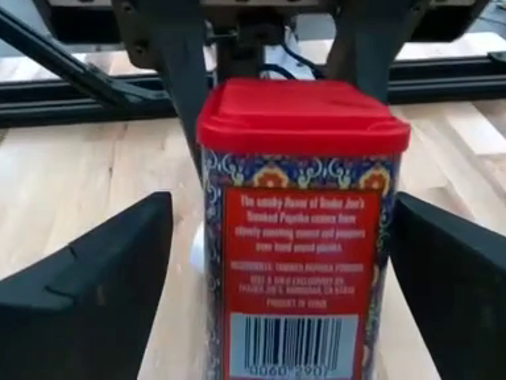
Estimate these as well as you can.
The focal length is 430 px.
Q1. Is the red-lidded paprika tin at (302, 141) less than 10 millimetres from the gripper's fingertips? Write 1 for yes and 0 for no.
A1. 0

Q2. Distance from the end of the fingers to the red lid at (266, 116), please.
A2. ~29 millimetres

